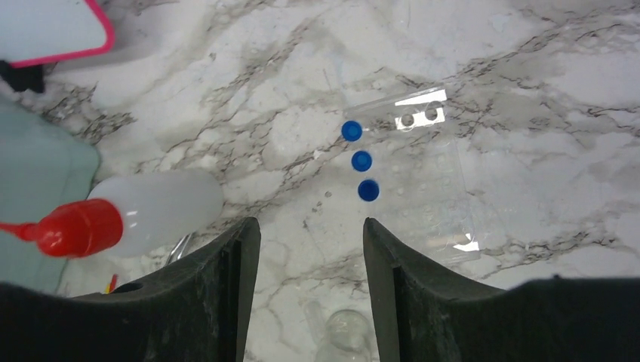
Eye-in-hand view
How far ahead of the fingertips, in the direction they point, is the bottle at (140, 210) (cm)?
4.2
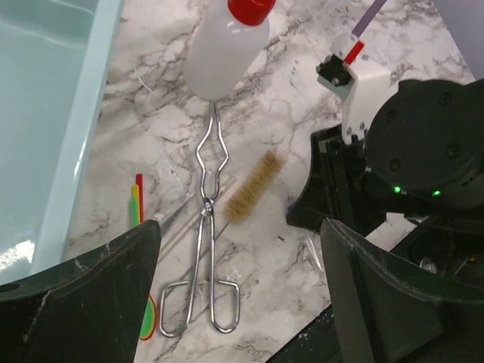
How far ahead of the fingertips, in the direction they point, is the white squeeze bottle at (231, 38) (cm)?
18.6
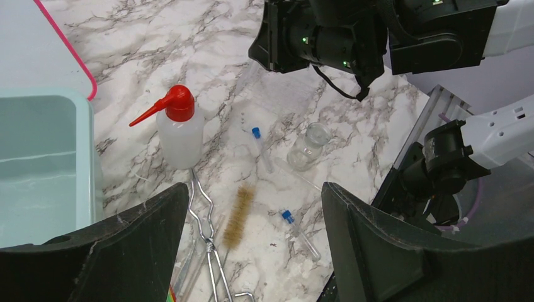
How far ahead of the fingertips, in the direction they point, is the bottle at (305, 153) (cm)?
18.7
